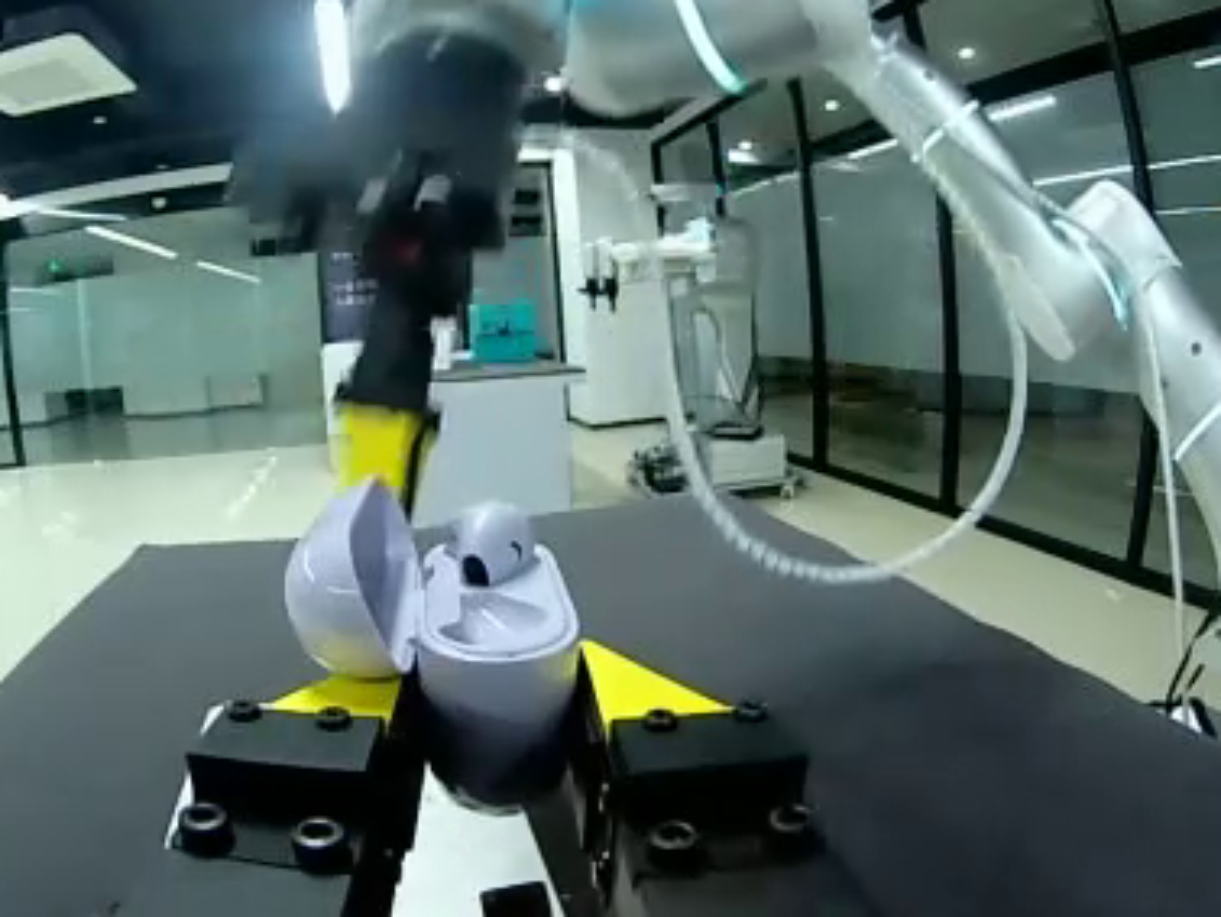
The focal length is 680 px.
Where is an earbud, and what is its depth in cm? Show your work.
Position in the image: (490, 536)
Edge pixels: (492, 503), (492, 584)
Size in pixels = 584 − 503 = 81 px
Physical size ≈ 1.6 cm
Depth = focal length × physical size ÷ size in pixels = 680 × 1.6 ÷ 81 = 13.4 cm
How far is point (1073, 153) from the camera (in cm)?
185.0
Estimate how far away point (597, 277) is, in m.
3.10
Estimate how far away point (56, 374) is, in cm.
441.2
